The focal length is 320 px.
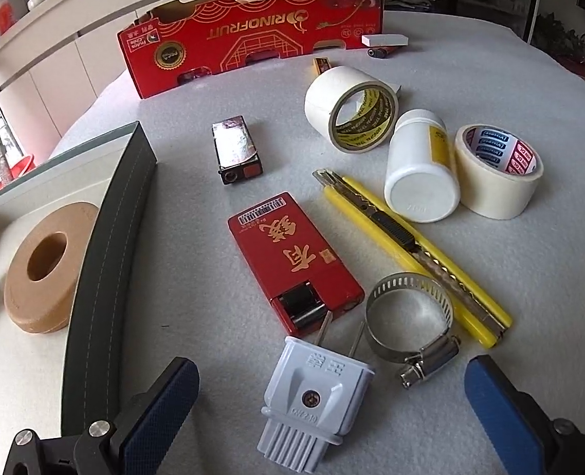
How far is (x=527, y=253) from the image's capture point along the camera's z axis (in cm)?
12.6

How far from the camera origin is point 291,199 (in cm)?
15.1

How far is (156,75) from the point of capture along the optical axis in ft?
0.951

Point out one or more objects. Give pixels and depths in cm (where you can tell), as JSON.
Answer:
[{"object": "grey plastic plug", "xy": [310, 403], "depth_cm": 8.7}, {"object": "tan foam ring", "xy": [48, 269]}]

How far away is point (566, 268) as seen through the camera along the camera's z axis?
4.59 inches

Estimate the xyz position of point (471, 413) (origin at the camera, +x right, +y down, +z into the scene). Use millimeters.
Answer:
(64, 63, 88)

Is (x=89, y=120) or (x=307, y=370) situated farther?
(x=89, y=120)

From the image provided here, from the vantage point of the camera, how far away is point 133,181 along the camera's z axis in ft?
0.531

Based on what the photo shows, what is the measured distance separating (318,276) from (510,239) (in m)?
0.101

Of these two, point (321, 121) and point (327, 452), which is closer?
point (327, 452)

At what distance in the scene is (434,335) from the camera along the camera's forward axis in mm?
109

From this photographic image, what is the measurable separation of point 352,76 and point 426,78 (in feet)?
0.505

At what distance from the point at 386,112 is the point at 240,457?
0.189m

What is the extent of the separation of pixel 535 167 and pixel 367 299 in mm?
115

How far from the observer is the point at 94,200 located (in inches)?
7.42

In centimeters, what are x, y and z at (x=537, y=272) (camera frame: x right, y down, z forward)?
(11.8, 1.4, 11.9)

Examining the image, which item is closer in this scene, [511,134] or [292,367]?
[292,367]

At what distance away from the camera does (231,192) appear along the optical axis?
0.577 ft
